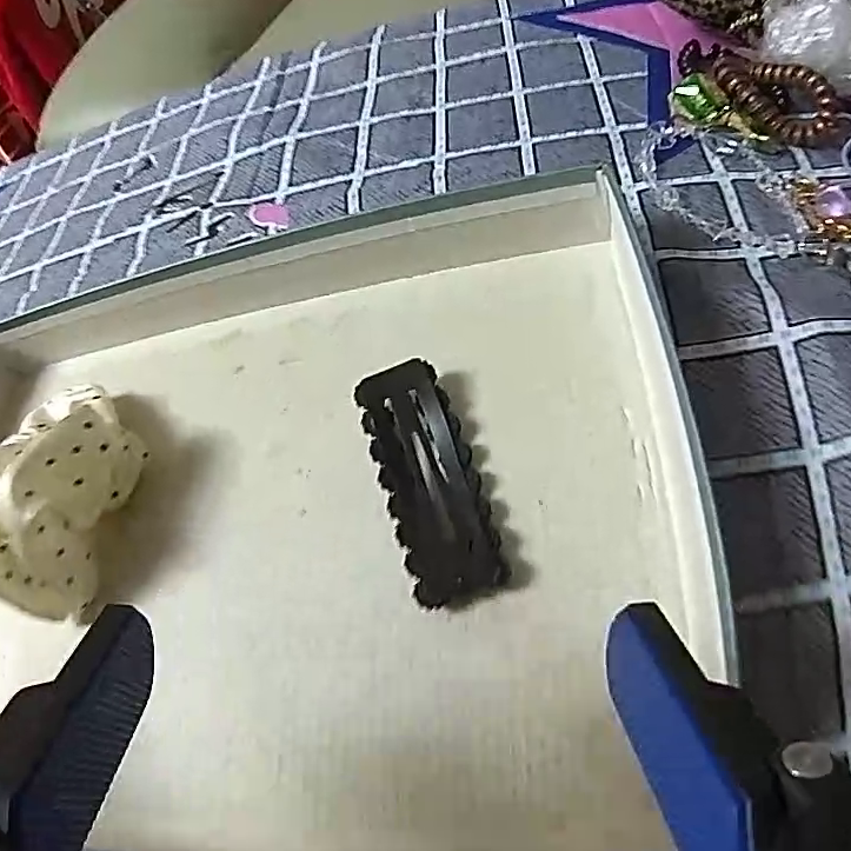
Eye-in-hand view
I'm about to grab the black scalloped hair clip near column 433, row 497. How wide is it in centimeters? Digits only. 2.9
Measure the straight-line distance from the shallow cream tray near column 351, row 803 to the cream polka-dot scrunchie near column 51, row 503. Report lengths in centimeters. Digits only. 13.6
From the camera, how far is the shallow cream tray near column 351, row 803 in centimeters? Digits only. 17.9
